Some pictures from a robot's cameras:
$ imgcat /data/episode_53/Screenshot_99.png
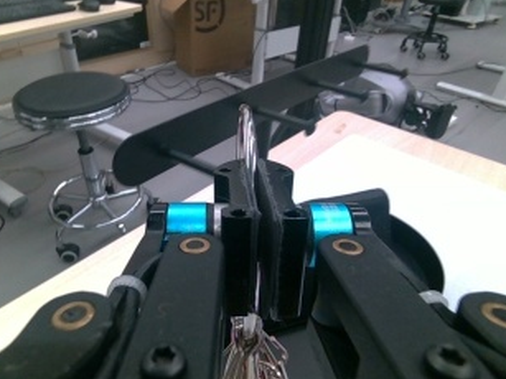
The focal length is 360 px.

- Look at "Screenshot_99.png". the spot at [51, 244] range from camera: 3.9ft
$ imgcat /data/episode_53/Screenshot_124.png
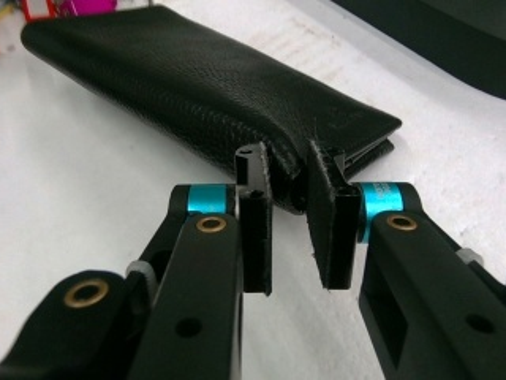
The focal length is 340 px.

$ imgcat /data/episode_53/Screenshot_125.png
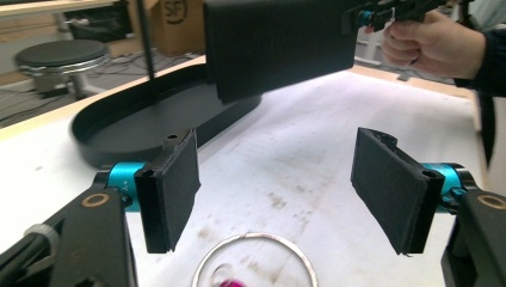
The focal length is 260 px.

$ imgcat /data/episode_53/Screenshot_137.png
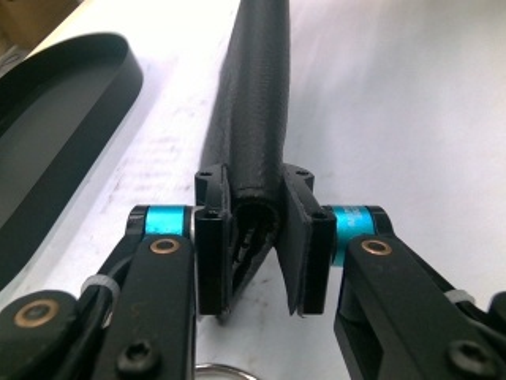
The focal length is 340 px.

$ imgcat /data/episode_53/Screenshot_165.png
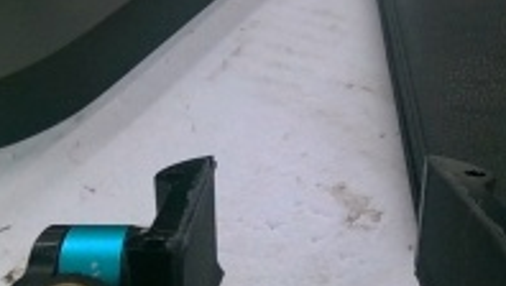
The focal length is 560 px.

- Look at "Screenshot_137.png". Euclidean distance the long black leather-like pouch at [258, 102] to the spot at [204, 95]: 0.5ft
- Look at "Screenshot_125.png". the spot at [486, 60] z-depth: 1.1ft
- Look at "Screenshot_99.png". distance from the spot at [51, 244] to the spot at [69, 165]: 1.7ft
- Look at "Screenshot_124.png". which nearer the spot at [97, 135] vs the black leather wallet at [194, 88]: the black leather wallet at [194, 88]
